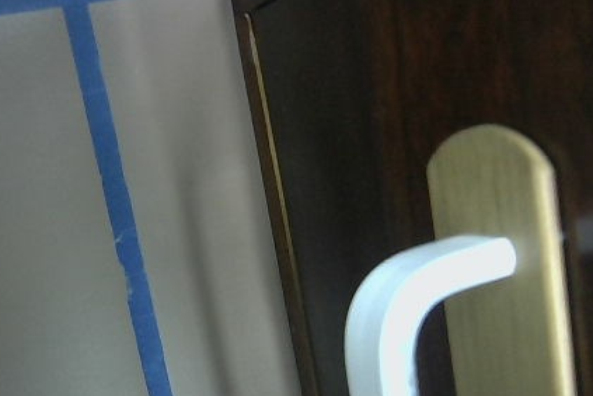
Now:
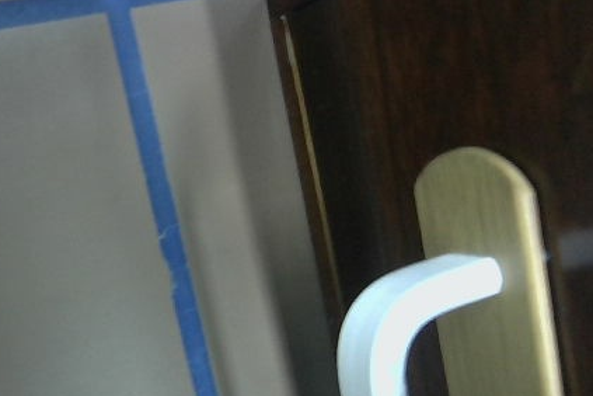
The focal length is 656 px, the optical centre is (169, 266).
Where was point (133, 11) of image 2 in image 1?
[91, 7]
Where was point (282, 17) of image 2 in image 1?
[246, 15]
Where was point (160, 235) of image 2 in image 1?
[116, 238]
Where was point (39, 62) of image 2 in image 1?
out of view
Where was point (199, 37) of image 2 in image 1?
[160, 35]
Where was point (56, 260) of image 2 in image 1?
[6, 262]
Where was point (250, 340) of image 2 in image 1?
[208, 348]
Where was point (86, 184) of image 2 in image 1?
[38, 184]
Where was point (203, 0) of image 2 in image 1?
out of view
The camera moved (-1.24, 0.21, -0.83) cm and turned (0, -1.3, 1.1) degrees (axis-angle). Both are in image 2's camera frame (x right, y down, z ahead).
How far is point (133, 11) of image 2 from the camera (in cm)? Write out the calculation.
In image 1: (91, 7)
Lens distortion: small
Without the rotation = (91, 7) rotated by (0, 1.3, -1.1) degrees = (101, 9)
Parallax in x = 101 - 133 = -32 px
Pixels from centre = 101 - 169 = -68 px
Depth = (focal length * move right - pixels from centre * move ahead) / parallax = (656 * (-1.24) - (-68) * (-0.83)) / (-32) = (-813.44 - 56.44) / (-32) = -869.88 / (-32) = 27.2 cm
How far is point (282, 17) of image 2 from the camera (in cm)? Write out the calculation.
In image 1: (246, 15)
Lens distortion: small
Without the rotation = (246, 15) rotated by (0, 1.3, -1.1) degrees = (256, 13)
Parallax in x = 256 - 282 = -26 px
Pixels from centre = 256 - 169 = 87 px
Depth = (focal length * move right - pixels from centre * move ahead) / parallax = (656 * (-1.24) - 87 * (-0.83)) / (-26) = (-813.44 - (-72.21)) / (-26) = -741.23 / (-26) = 28.5 cm
